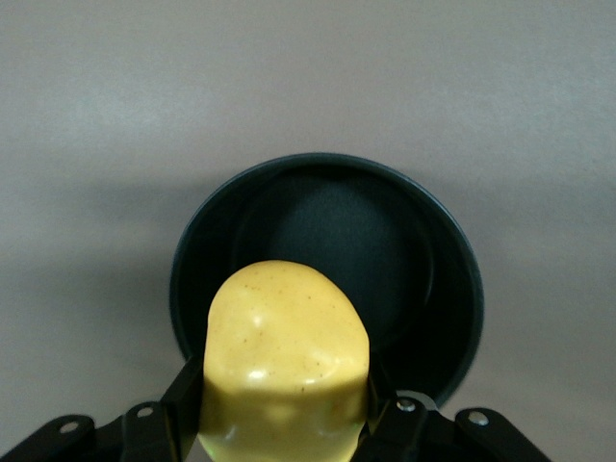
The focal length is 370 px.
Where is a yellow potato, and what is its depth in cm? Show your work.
Position in the image: (286, 356)
Endpoints: (204, 358), (369, 368)
Size in pixels = sqrt((369 - 204)^2 + (368 - 358)^2) = 165 px
Physical size: about 6.1 cm
Distance = focal length * physical size / size in pixels = 370 * 6.1 / 165 = 13.7 cm
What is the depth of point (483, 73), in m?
0.25
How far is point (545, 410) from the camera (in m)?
0.29
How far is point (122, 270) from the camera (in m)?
0.31
